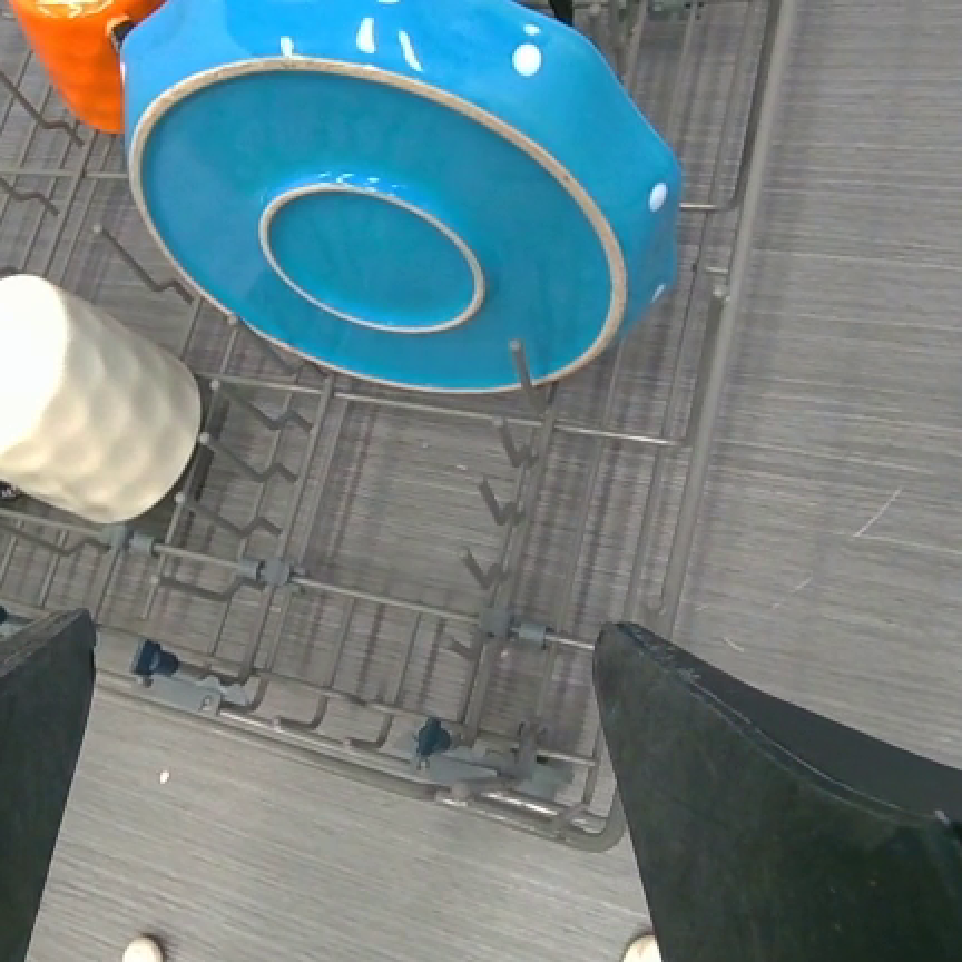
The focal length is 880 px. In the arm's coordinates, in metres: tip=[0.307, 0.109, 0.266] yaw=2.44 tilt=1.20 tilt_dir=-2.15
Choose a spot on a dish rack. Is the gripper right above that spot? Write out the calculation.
Dish rack: pixel (355, 517)
Where the gripper would land: (499, 737)
Error right in the image ≈ -0.070 m
Error up in the image ≈ 0.107 m
Image right, in the arm's axes = (cos(yaw), sin(yaw)) = (cos(2.44), sin(2.44)) = (-0.764, 0.645)
Image up, in the arm's axes = (-sin(yaw), cos(yaw)) = (-0.645, -0.764)
Move = error right × image right + error up × image up = -0.070 × (-0.764, 0.645) + 0.107 × (-0.645, -0.764) = (-0.016, -0.127) m
Goal = tip + move = (0.307, 0.109) + (-0.016, -0.127) = (0.291, -0.018) m
Length of the move = √((-0.016)² + (-0.127)²) = 0.128 m
Lined up (within 0.02 m)? 0.128 ≥ 0.02, so no
